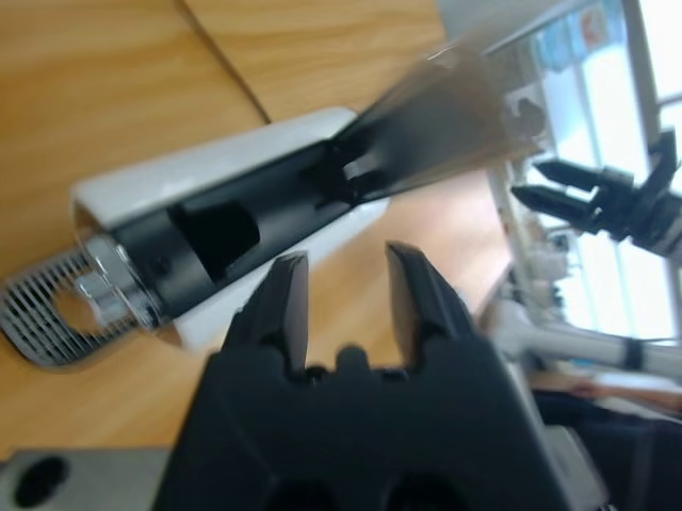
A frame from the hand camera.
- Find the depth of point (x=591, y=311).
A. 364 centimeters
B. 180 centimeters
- B
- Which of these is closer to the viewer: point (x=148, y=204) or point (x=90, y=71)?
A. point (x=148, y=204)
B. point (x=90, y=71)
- A
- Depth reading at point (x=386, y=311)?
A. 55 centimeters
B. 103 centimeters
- A
